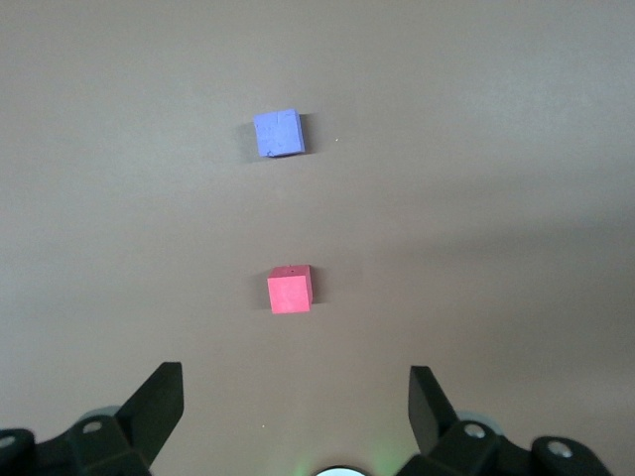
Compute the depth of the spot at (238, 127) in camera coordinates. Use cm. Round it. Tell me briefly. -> Close to 60 cm.
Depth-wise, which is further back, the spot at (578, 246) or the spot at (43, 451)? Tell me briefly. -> My answer is the spot at (578, 246).
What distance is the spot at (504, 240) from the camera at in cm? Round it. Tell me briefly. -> Around 62 cm.
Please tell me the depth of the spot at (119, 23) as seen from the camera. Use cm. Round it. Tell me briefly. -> Roughly 58 cm.
